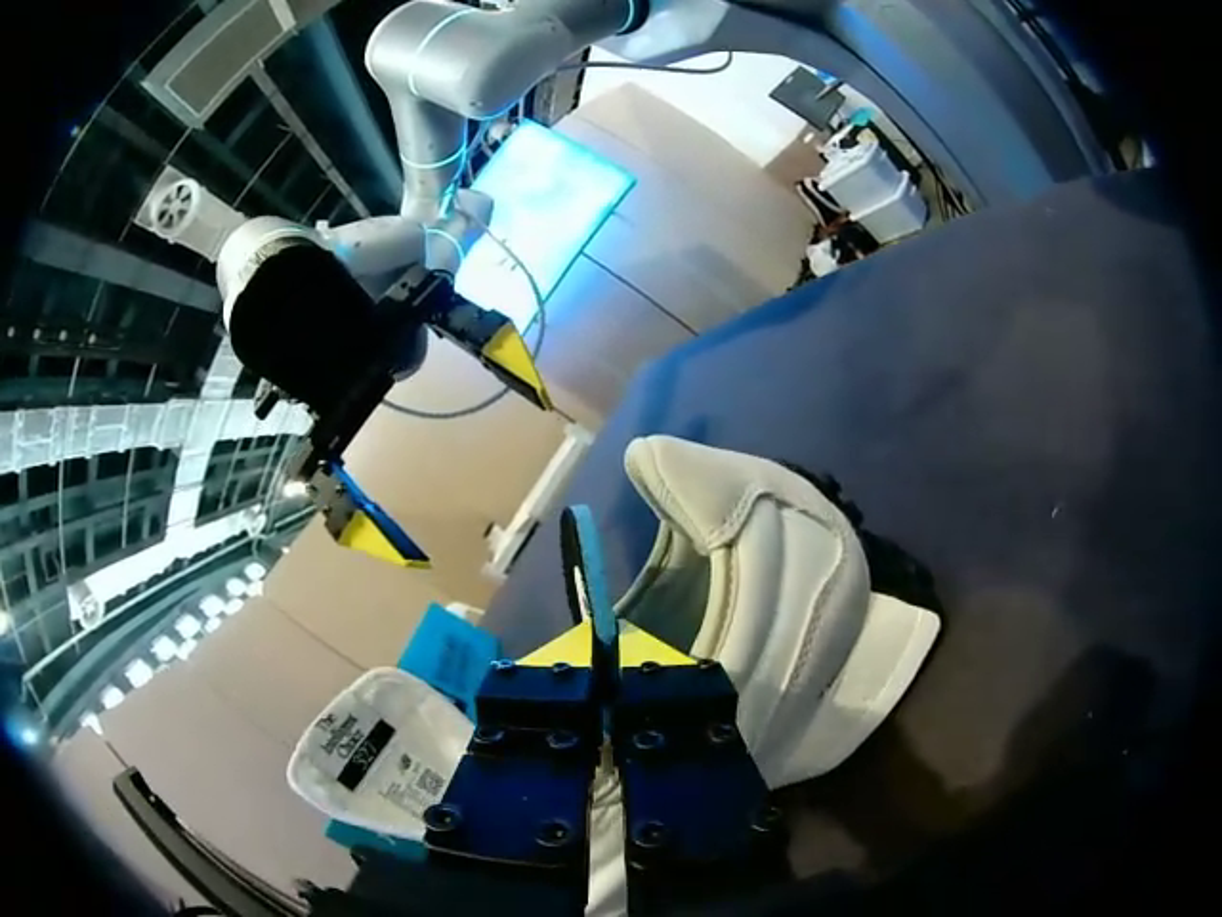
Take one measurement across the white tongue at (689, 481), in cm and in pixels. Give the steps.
Physical span: about 2.5 cm
Opposite edges: (677, 531), (699, 445)
Span in the image = sqrt((699 - 677)^2 + (531 - 445)^2) = 89 px
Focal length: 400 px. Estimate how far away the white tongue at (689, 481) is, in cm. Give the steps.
Distance from the camera = focal length * physical span / span in the image = 400 * 2.5 / 89 = 11.2 cm
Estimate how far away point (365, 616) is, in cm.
202.5
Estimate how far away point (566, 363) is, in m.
2.07
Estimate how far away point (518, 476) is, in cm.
224.1
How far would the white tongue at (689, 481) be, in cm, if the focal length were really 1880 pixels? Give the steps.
Distance from the camera = focal length * physical span / span in the image = 1880 * 2.5 / 89 = 52.8 cm
